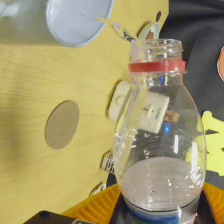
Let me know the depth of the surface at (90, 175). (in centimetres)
62.7 cm
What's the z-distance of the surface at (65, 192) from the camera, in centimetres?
47.1 cm
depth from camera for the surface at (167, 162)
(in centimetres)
8.5 cm
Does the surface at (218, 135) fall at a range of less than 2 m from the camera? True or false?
True
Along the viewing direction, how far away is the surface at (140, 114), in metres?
0.090 m
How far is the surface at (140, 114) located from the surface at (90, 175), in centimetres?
61.6 cm
